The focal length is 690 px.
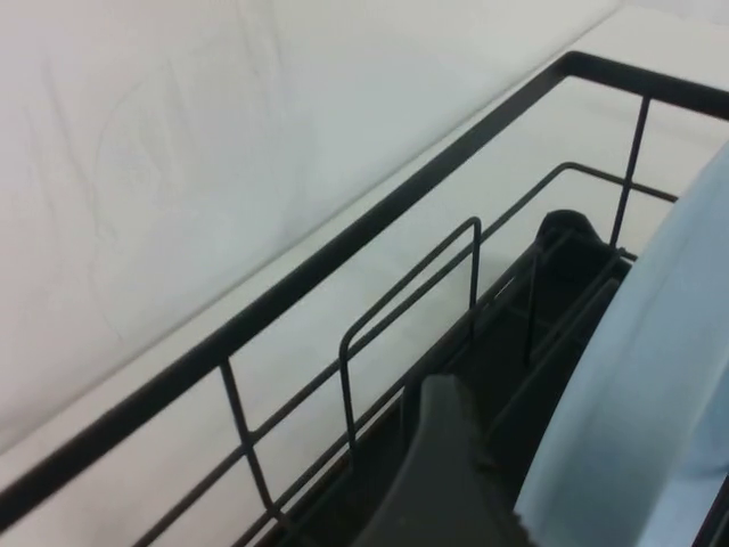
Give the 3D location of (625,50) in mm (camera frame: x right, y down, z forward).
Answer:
(224, -193, 580)

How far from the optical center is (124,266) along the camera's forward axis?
1.224 feet

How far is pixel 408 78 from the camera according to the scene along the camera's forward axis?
475mm

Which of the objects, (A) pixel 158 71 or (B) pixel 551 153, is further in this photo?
(B) pixel 551 153

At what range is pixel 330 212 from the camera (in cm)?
47.3

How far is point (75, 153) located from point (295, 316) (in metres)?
0.15

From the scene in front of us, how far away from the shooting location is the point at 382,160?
490 mm

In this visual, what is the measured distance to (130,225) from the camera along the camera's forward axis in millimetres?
365

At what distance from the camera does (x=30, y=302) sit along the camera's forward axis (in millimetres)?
344

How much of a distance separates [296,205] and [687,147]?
10.34 inches

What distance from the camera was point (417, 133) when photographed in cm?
50.7

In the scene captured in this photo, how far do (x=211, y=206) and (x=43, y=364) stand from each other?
0.401 feet

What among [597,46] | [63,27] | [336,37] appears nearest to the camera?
[63,27]

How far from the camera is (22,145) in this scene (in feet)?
1.01

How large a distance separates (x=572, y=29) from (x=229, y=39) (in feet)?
1.19

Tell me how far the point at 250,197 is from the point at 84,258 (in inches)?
4.09

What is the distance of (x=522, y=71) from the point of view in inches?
22.59

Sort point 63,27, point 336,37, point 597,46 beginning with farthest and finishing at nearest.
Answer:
1. point 597,46
2. point 336,37
3. point 63,27

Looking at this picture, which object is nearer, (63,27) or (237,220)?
(63,27)

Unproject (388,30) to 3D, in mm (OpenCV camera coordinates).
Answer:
(20, -162, 444)

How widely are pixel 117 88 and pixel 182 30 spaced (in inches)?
1.72

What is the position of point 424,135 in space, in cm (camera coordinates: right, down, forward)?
(5.0, -11.0, 51.4)

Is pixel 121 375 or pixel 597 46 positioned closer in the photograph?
pixel 121 375
